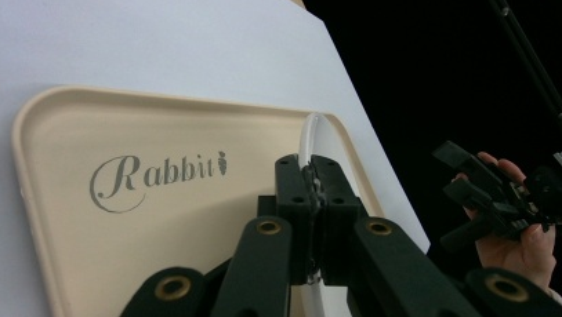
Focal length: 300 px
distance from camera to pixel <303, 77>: 425 mm
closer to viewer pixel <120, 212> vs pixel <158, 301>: pixel <158, 301>
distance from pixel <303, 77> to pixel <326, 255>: 371 mm
